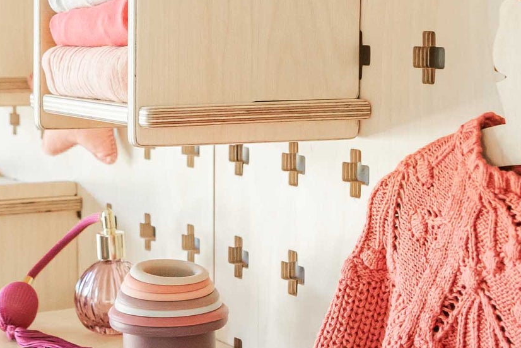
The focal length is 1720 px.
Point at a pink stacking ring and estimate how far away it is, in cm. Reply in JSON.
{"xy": [167, 319], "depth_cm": 124.6}
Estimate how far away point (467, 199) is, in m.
1.047
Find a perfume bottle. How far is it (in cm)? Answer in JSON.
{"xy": [102, 278], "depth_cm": 138.5}
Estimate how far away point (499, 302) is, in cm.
102.7
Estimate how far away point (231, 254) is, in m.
1.348
